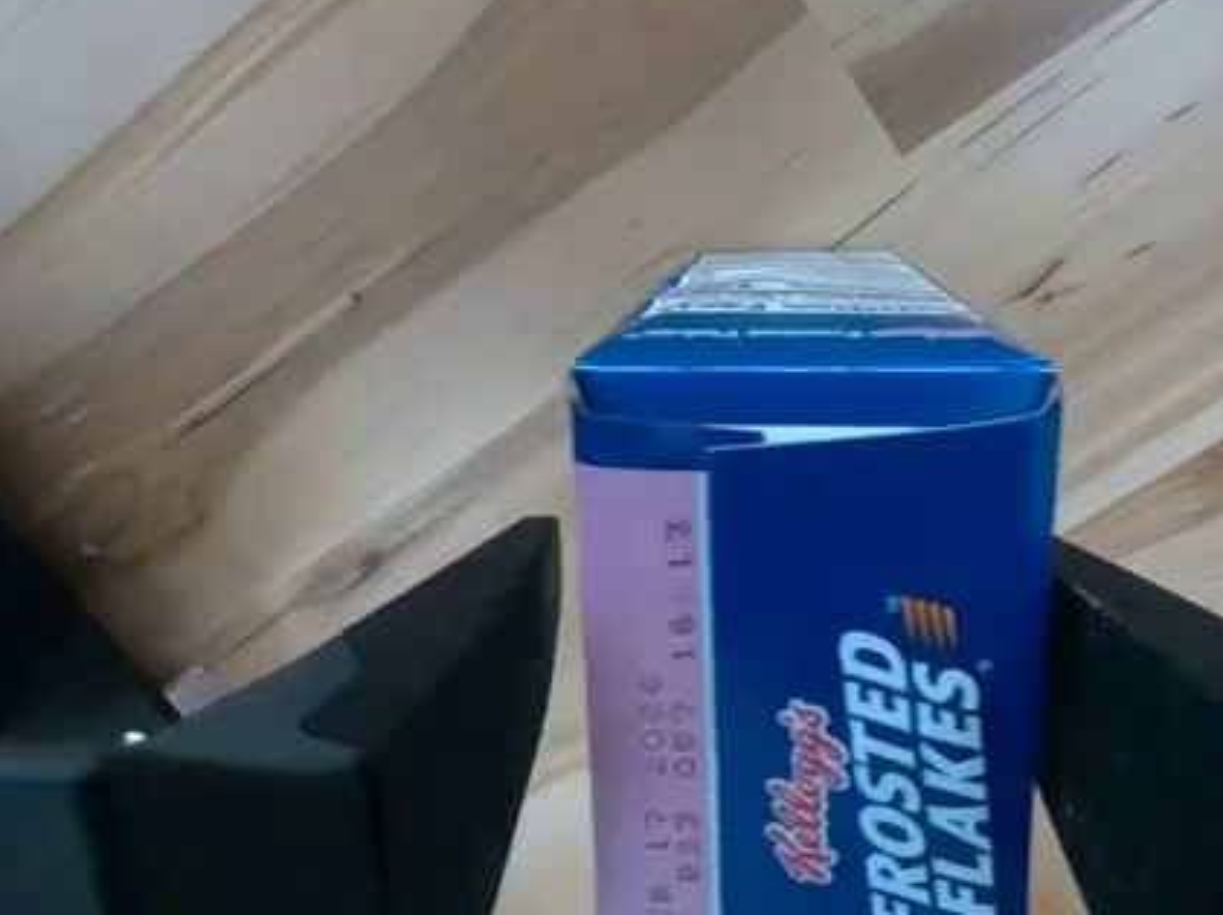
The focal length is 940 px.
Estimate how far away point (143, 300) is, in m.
0.209
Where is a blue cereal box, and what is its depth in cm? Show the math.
Location: (817, 419)
Edges: (582, 583), (1050, 583)
Size in pixels = 1050 − 582 = 468 px
Real size ≈ 3.9 cm
Depth = focal length × real size ÷ size in pixels = 940 × 3.9 ÷ 468 = 7.8 cm
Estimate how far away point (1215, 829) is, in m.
0.065
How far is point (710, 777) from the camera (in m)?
0.080
